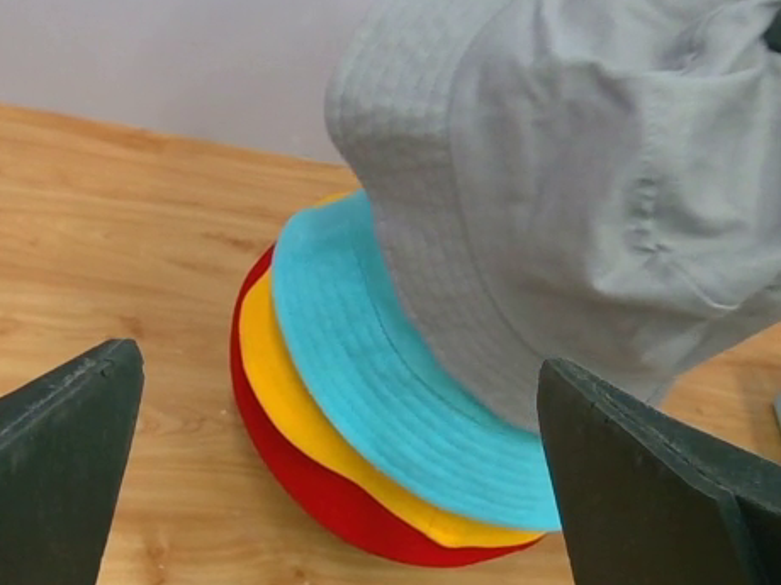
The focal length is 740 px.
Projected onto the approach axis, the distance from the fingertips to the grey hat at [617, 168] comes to 9.0 centimetres.
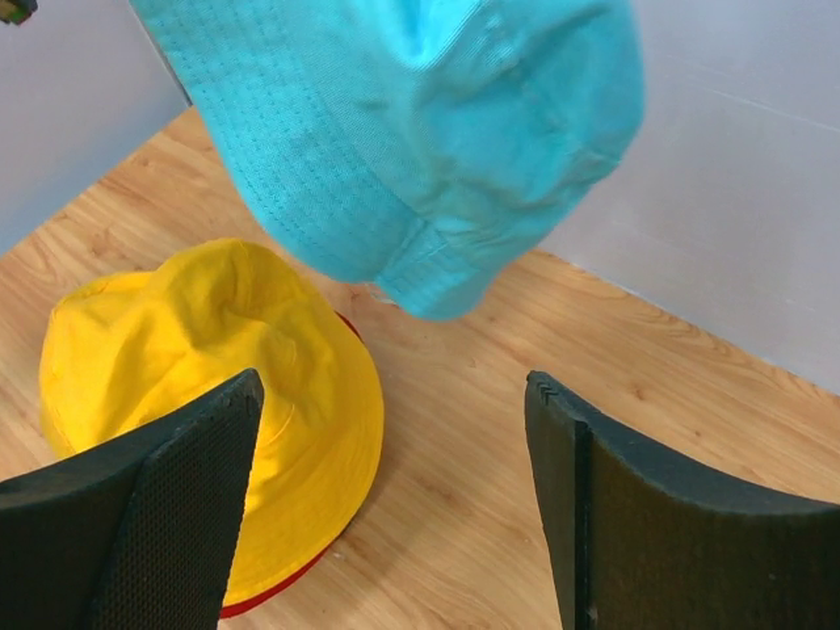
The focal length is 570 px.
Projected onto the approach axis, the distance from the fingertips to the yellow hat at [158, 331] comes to 8.7 centimetres.
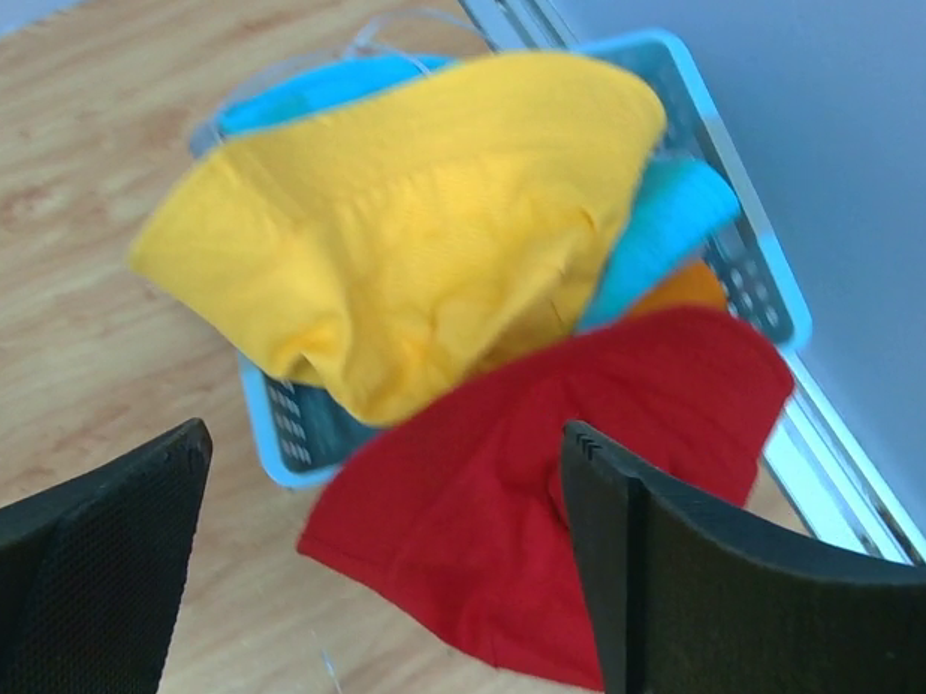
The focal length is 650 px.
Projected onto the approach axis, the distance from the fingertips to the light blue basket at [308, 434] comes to 13.0 centimetres.
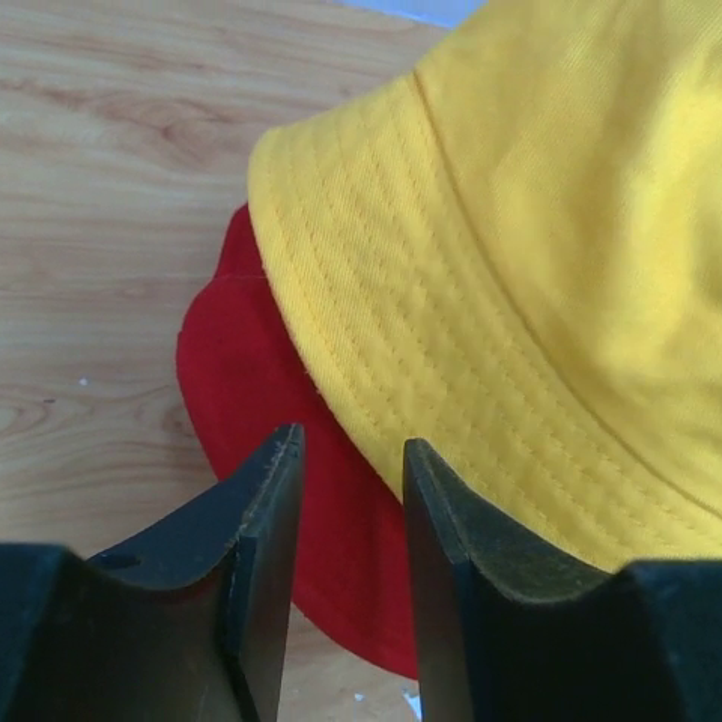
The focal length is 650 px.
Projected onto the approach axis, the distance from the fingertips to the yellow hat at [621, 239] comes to 2.4 centimetres.
